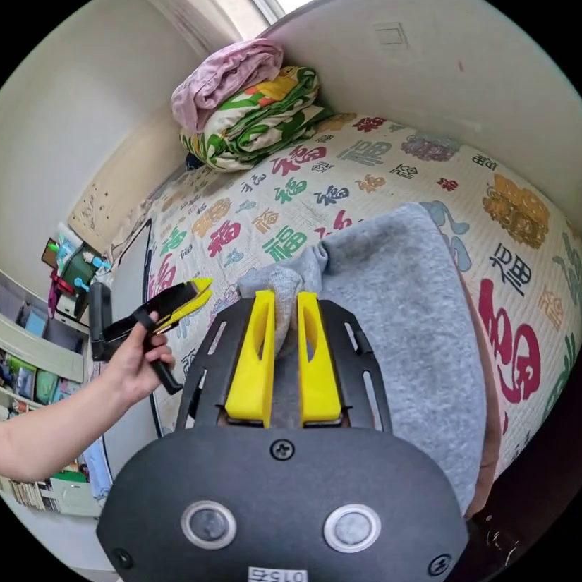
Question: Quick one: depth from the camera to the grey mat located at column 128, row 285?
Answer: 87.7 centimetres.

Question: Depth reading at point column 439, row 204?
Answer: 36.4 centimetres.

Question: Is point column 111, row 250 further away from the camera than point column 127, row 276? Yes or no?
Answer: Yes.

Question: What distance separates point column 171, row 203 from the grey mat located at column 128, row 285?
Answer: 66.2 centimetres.

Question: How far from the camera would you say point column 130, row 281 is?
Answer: 88.2 centimetres.

